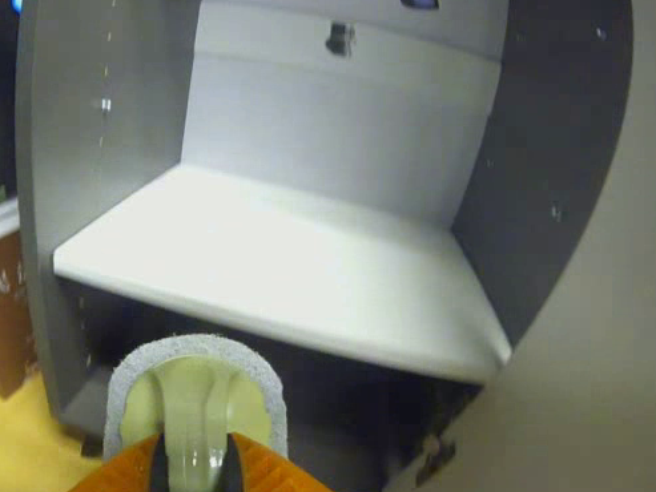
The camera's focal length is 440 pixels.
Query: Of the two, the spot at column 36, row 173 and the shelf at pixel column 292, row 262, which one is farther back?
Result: The more distant is the shelf at pixel column 292, row 262.
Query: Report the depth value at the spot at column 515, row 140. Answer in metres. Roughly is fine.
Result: Around 0.40 m.
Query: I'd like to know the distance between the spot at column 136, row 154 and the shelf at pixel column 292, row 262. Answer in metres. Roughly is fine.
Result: Somewhere around 0.20 m.
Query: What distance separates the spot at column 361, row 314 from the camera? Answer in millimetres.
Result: 320 mm or so.
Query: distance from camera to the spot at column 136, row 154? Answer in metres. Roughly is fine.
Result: About 0.39 m.
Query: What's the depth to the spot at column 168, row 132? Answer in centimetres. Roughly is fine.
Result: 45 cm or so.
